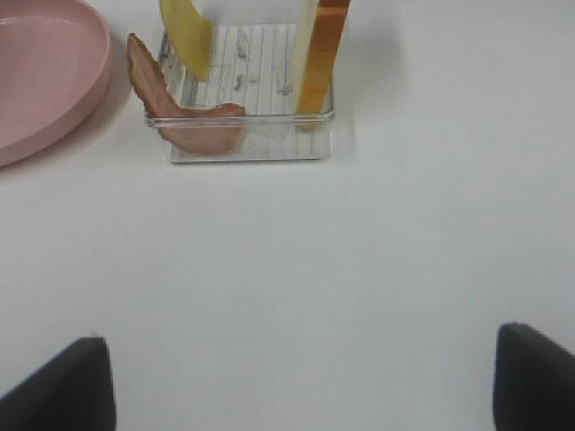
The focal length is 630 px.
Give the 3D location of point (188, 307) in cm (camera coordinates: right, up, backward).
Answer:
(-6.2, -5.7, -40.0)

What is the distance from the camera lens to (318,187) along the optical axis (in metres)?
0.455

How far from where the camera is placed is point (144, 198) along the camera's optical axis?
1.506 feet

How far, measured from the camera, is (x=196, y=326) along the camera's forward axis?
392 mm

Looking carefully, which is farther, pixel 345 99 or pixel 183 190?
pixel 345 99

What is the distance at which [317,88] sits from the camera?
45.4 cm

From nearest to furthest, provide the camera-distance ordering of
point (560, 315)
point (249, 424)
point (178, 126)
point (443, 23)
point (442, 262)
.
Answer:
point (249, 424) → point (560, 315) → point (442, 262) → point (178, 126) → point (443, 23)

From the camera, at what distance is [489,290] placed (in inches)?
15.47

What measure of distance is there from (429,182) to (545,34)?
0.661 ft

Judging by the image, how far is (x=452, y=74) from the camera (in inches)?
20.54

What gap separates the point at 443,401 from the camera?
0.351 metres

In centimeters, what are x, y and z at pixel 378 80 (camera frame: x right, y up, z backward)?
(7.5, 11.1, -52.3)

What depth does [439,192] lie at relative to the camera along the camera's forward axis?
0.445 m

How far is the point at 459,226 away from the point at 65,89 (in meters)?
0.334

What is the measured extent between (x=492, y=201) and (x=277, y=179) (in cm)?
15.2

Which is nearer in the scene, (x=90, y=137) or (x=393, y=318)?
(x=393, y=318)

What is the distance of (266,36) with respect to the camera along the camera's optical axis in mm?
570

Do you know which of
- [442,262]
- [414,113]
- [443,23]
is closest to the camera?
[442,262]

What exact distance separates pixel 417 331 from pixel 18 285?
0.257 m

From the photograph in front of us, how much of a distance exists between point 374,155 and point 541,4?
0.241 meters

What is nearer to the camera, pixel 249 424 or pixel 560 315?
pixel 249 424

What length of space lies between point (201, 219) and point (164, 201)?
33 millimetres

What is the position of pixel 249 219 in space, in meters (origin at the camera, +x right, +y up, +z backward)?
(-0.026, -0.003, -0.441)
